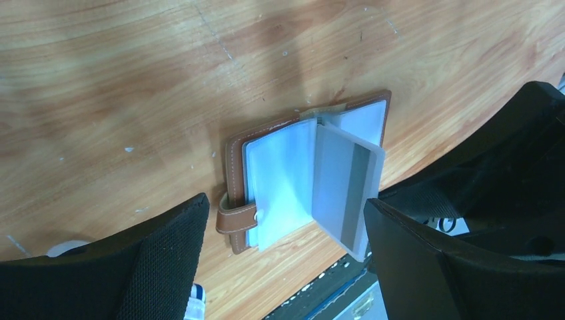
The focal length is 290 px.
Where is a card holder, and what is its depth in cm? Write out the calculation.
Position in the image: (281, 153)
Endpoints: (226, 163), (379, 179)
Span in pixels = sqrt((379 - 226)**2 + (179 - 163)**2) = 154 px
Actual span ~ 9.6 cm
Distance = focal length * actual span / span in pixels = 290 * 9.6 / 154 = 18.1 cm
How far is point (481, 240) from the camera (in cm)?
13.6
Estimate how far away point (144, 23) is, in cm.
12.8
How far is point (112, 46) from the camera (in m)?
0.126
